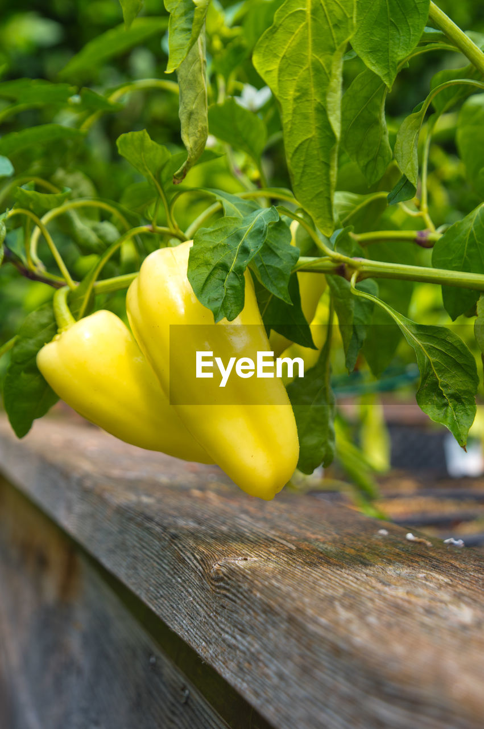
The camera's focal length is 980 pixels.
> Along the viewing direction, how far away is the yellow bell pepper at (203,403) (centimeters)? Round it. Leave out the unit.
47
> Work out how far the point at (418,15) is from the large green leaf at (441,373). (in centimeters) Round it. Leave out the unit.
16
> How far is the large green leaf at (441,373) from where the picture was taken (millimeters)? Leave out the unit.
463
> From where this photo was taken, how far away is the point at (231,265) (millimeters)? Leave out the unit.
438
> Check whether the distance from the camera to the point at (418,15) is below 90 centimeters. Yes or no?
yes
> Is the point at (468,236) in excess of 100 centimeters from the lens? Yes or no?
no
